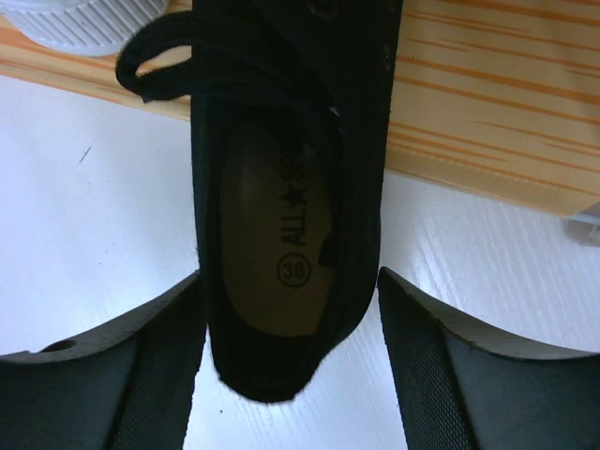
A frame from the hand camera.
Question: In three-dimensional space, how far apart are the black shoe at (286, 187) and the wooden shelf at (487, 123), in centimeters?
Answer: The distance is about 9.4 cm.

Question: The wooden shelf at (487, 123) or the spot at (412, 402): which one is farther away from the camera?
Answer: It would be the wooden shelf at (487, 123).

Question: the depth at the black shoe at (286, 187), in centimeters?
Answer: Estimated at 13.2 cm.

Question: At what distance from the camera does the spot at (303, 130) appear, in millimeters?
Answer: I'd estimate 125 mm.

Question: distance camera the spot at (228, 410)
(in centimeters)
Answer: Its depth is about 19.6 cm.

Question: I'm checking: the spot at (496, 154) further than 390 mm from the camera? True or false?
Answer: False

